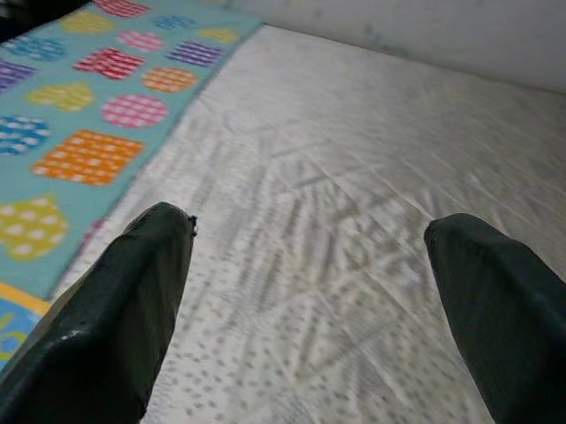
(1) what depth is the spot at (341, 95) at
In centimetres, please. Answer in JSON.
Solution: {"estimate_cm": 95.7}
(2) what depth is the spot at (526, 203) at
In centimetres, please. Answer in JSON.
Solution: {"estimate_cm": 74.6}
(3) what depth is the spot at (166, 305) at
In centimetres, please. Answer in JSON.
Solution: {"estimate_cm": 8.1}
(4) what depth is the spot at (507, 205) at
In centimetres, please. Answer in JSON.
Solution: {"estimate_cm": 73.1}
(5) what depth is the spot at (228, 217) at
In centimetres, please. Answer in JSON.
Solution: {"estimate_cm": 57.7}
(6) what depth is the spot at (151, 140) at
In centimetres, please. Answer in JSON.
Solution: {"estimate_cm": 69.0}
